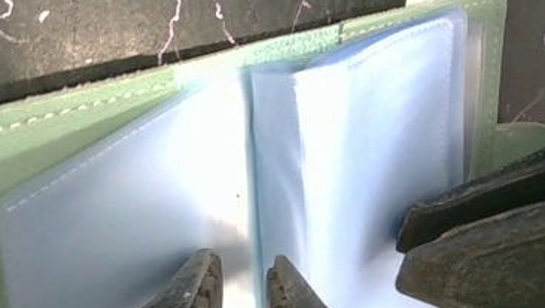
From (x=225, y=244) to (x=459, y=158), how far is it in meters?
0.078

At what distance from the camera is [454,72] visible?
17.4 centimetres

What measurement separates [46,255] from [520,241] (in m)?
0.102

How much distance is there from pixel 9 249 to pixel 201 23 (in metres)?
0.058

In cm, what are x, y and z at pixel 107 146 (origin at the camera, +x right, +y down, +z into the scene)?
(-3.2, -0.1, 12.3)

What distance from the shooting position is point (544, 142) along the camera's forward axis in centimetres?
21.4

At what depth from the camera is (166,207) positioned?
5.30 inches

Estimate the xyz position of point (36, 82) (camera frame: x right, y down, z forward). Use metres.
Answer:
(-0.043, -0.013, 0.115)

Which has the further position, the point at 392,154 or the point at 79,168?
the point at 392,154

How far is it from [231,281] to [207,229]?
0.016 meters

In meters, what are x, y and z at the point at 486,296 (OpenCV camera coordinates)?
(0.051, 0.035, 0.155)

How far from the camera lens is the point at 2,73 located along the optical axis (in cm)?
11.1

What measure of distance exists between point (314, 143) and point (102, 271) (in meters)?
0.053

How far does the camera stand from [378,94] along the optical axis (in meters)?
0.154

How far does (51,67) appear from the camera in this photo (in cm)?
11.6

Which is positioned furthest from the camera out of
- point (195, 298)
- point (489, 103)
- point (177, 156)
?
point (489, 103)

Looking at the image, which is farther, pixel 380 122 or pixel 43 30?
pixel 380 122

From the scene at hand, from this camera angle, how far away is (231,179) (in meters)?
0.142

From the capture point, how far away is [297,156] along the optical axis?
14.2cm

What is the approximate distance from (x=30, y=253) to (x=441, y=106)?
0.110 metres

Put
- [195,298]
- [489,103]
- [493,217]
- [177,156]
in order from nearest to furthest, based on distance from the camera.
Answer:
1. [195,298]
2. [177,156]
3. [493,217]
4. [489,103]

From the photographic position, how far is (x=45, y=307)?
0.125 meters
